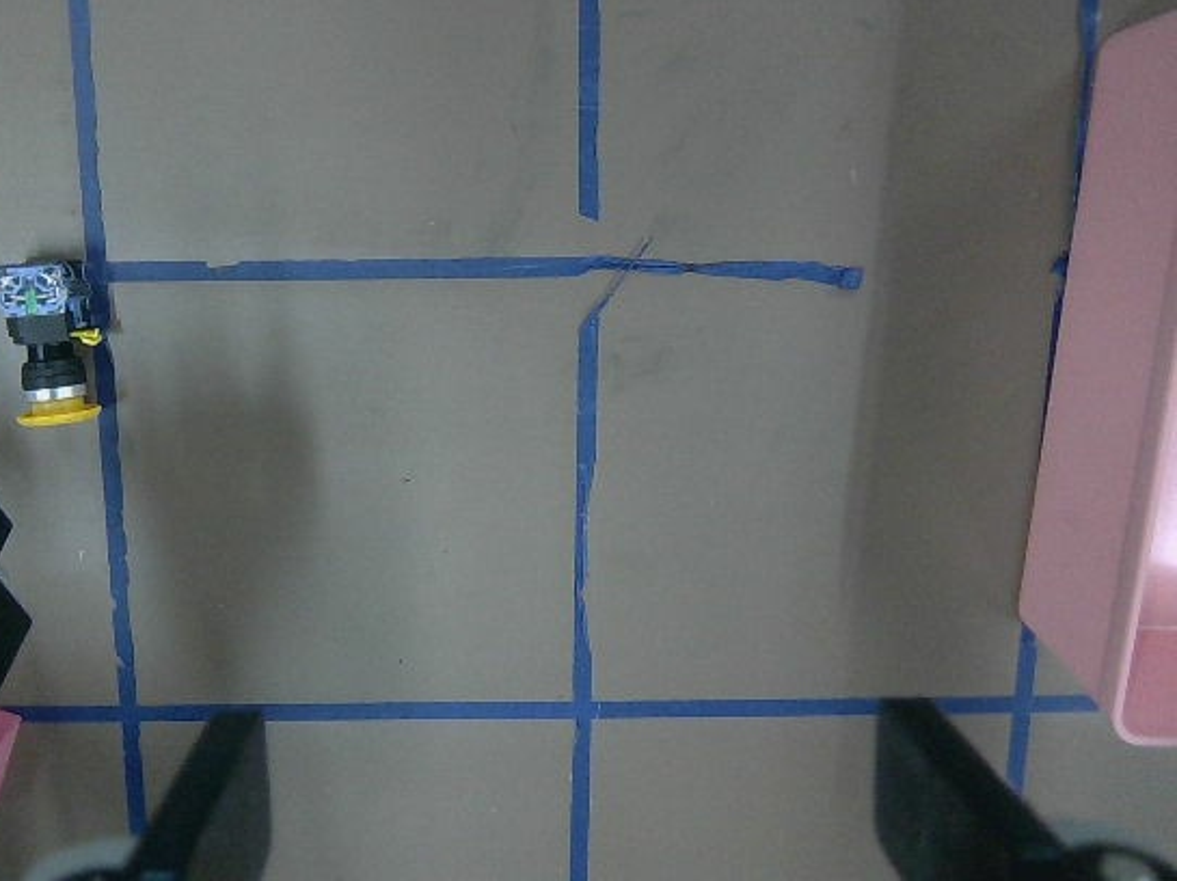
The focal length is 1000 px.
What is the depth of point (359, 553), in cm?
51.5
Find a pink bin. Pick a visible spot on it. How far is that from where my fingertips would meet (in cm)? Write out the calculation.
Where the fingertips would meet: at (565, 727), depth ≈ 16.0 cm
Pink bin: at (1098, 601), depth ≈ 44.5 cm
Forward = object depth - fingertip depth = 44.5 - 16.0 = 28.5 cm
Right of the fingertips ≈ 25.9 cm
Down from the fingertips ≈ 4.7 cm
Distance = sqrt(forward^2 + right^2 + down^2) = sqrt(28.5^2 + 25.9^2 + 4.7^2) = 38.8 cm
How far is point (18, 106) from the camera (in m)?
0.475
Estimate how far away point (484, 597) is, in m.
0.519
